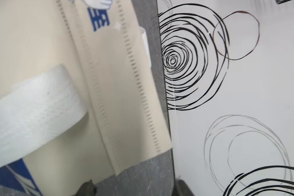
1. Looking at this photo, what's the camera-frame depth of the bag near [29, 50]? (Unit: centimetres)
10.0 cm
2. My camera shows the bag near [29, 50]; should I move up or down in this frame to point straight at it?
up
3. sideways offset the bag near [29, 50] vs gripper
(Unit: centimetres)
left: 5.4 cm
